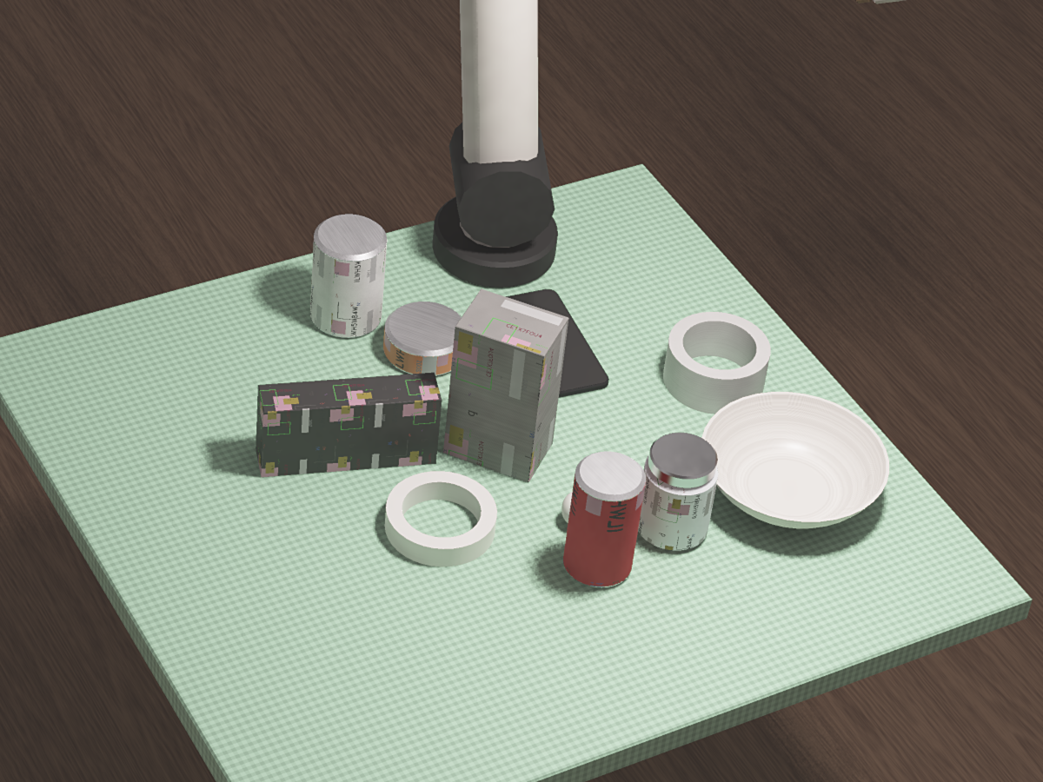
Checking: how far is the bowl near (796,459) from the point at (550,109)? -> 166 cm
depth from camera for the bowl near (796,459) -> 286 cm
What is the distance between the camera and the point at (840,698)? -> 356 cm
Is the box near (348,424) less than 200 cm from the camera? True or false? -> false
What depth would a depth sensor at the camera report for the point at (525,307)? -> 274 cm
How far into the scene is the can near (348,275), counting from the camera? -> 288 cm
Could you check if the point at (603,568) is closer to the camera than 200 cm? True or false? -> false
